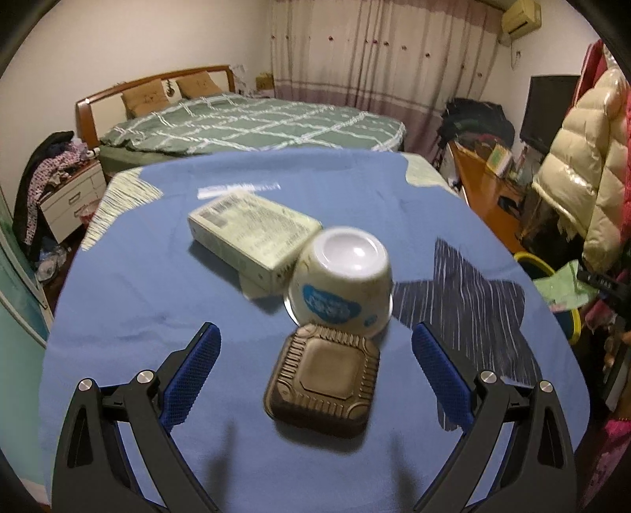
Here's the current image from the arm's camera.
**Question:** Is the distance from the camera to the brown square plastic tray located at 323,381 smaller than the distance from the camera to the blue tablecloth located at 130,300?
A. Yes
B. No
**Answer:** A

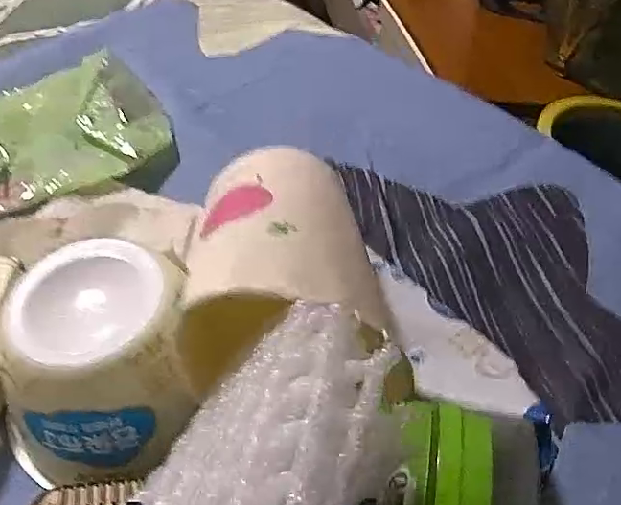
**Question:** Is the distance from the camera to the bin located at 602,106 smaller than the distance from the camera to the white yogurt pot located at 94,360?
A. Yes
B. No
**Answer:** B

